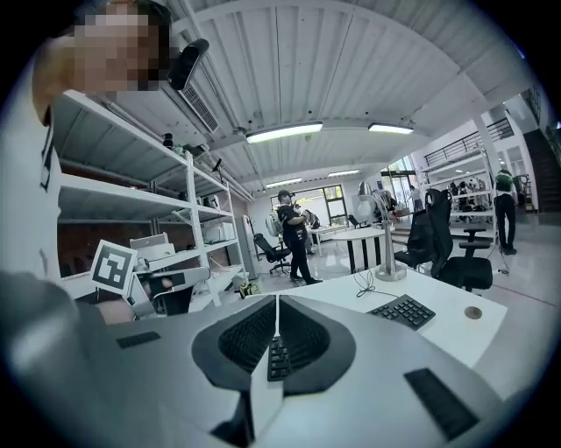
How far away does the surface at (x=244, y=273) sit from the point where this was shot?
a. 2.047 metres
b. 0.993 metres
a
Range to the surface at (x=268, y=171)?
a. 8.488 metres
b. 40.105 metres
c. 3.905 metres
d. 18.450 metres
c
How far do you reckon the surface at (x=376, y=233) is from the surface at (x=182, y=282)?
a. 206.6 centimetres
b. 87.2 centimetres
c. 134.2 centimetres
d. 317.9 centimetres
a
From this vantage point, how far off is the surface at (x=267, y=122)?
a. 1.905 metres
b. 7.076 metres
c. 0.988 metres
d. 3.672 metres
a
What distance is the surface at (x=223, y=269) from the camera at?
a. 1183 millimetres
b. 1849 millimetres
b
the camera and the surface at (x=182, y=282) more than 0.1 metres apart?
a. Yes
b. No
a
